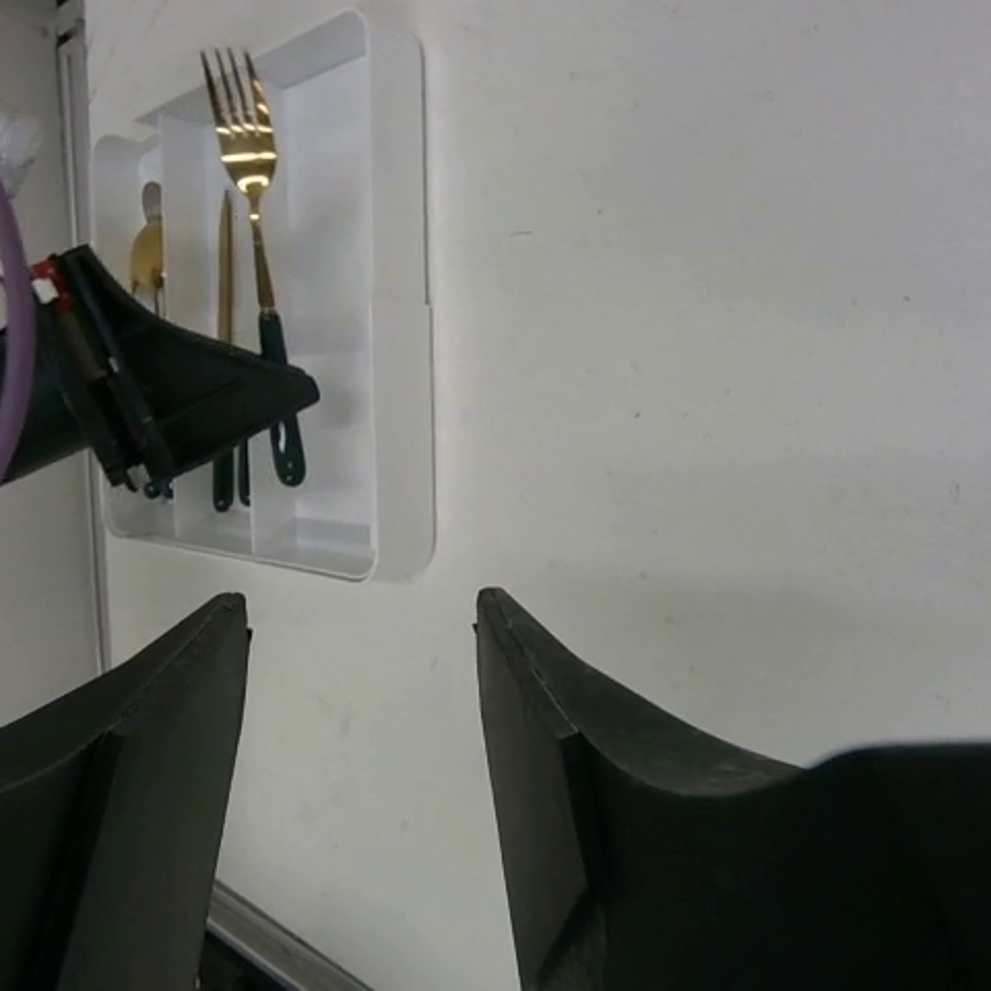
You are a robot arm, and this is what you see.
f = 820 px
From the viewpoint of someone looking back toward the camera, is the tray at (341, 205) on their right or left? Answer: right
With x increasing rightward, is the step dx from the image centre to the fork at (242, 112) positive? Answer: no
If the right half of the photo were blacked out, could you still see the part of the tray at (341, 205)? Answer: yes
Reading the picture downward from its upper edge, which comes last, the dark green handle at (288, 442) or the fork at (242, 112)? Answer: the dark green handle
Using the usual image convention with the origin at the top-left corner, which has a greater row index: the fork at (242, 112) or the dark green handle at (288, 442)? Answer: the dark green handle
